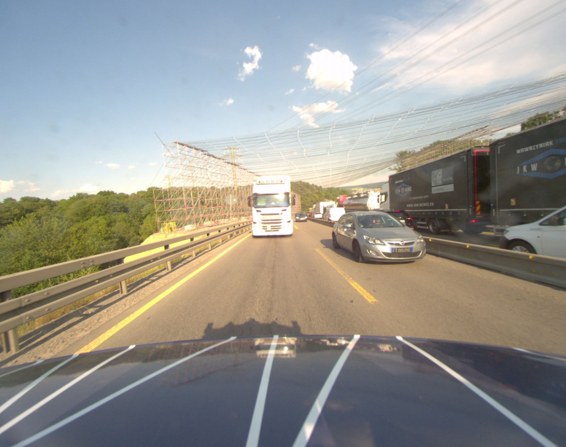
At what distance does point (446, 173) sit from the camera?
11959 mm

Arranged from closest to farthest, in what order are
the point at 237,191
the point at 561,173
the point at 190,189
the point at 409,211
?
the point at 561,173, the point at 409,211, the point at 190,189, the point at 237,191

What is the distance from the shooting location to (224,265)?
7788 mm

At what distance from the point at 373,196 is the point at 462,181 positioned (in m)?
13.1

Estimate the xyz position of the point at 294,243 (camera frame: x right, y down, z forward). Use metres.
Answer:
(0.57, 1.03, 12.28)

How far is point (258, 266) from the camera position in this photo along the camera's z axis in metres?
7.46

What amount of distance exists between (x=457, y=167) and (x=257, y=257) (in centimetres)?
999

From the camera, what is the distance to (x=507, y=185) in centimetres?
890

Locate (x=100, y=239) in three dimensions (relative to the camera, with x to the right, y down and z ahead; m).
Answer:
(-49.91, 4.43, 63.96)

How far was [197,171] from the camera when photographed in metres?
47.0

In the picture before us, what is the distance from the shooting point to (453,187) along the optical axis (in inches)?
453

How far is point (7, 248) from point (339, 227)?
46034mm

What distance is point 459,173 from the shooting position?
1107cm

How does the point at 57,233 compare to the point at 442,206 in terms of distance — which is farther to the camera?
the point at 57,233

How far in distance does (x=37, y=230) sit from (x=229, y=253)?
37.1m

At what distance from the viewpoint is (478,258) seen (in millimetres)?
6035

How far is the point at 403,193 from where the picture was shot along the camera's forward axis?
635 inches

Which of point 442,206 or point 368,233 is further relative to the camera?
point 442,206

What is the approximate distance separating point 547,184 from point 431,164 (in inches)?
222

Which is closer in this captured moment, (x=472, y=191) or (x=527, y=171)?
(x=527, y=171)

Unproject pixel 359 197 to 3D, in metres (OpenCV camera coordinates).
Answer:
(8.86, -3.10, 28.21)

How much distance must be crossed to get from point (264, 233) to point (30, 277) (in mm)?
37665

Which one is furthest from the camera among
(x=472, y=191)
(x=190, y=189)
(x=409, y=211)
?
(x=190, y=189)
